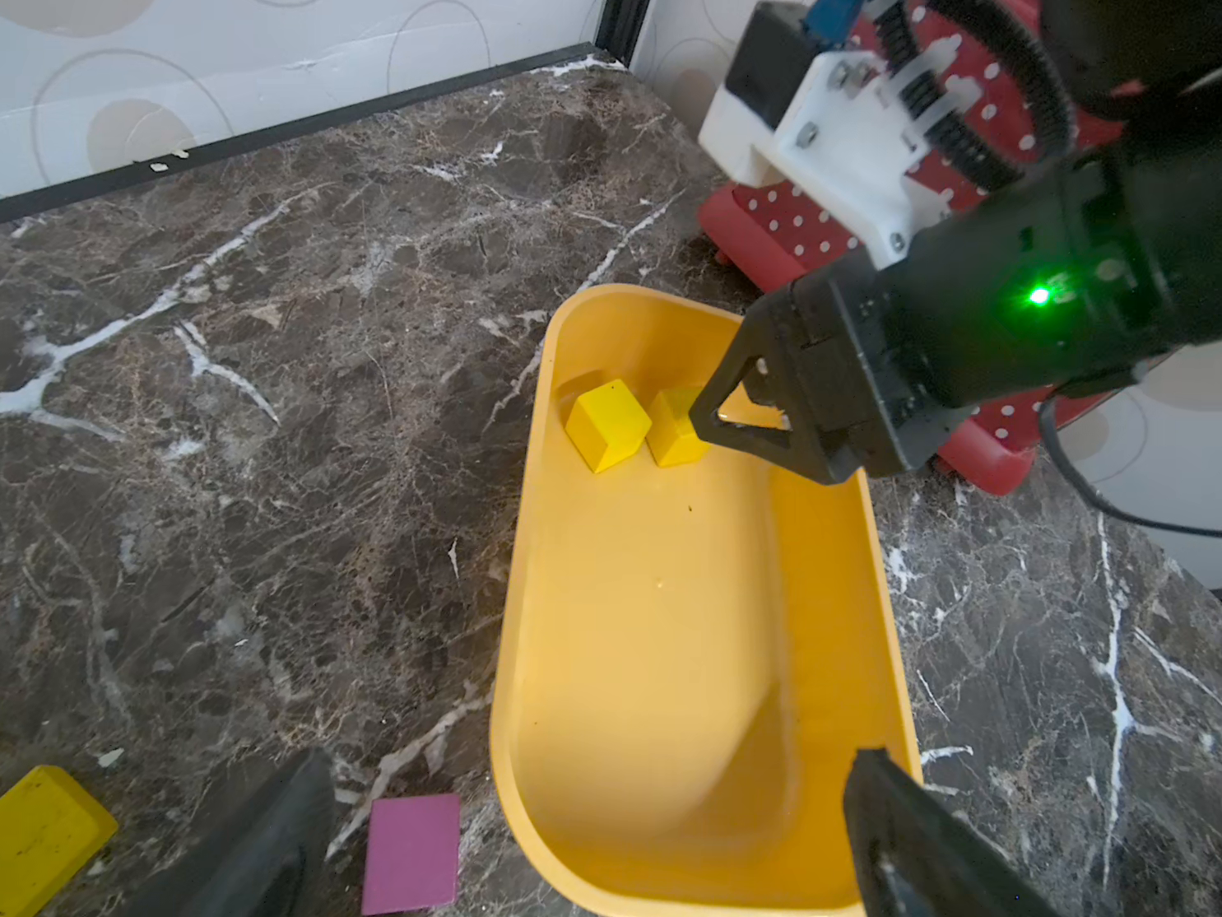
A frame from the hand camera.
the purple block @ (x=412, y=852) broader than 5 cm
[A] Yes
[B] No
B
